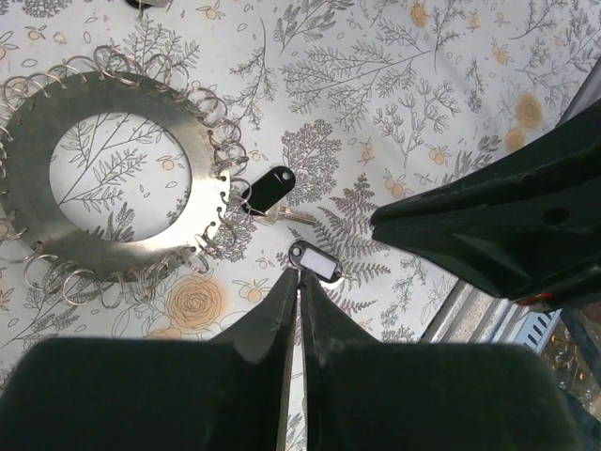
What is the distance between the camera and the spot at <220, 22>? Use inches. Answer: 10.6 in.
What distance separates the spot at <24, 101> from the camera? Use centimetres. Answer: 22.3 cm.
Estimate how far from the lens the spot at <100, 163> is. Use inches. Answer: 9.5 in.
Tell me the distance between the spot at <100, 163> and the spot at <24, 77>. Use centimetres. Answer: 6.6 cm.
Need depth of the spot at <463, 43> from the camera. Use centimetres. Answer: 35.6 cm.
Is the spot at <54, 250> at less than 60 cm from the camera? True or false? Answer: True.
